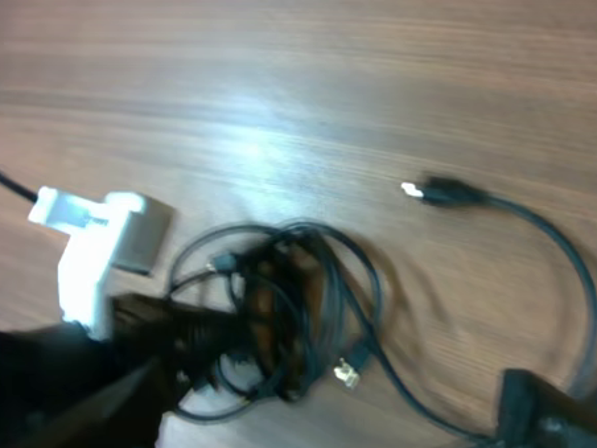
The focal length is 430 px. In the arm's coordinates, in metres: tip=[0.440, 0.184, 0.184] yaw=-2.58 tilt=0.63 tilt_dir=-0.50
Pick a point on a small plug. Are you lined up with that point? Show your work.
Small plug: at (443, 192)
Spot straight below the gripper: (440, 319)
Gap right in the image ~ 0.004 m
Gap up in the image ~ 0.082 m
Image right, in the arm's axes = (cos(yaw), sin(yaw)) = (cos(-2.58), sin(-2.58)) = (-0.846, -0.533)
Image up, in the arm's axes = (-sin(yaw), cos(yaw)) = (0.533, -0.846)
Move = gap right * image right + gap up * image up = 0.004 * (-0.846, -0.533) + 0.082 * (0.533, -0.846) = (0.040, -0.072) m
Goal = tip + move = (0.440, 0.184) + (0.040, -0.072) = (0.480, 0.112) m
Distance to move = sqrt(0.040**2 + (-0.072)**2) = 0.082 m
Lined up (within 0.02 m)? 0.082 >= 0.02, so no
